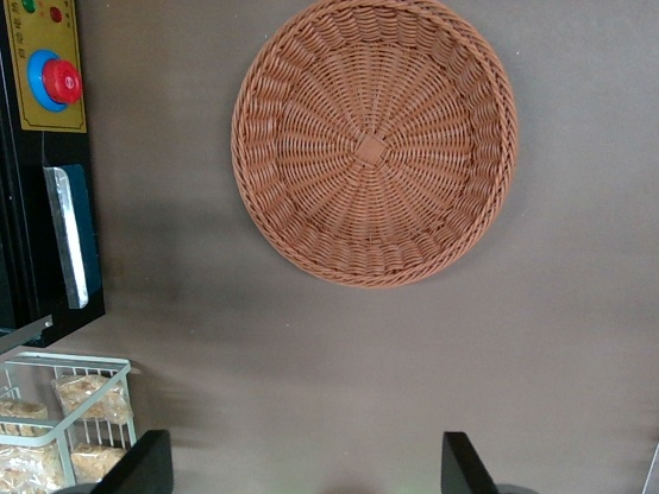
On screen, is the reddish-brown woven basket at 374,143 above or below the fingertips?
The reddish-brown woven basket at 374,143 appears above the fingertips in the image.
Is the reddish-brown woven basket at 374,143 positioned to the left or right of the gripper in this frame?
Right, that's it.
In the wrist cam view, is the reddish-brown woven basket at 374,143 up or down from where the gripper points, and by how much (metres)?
That's 0.156 m up, gripper frame.
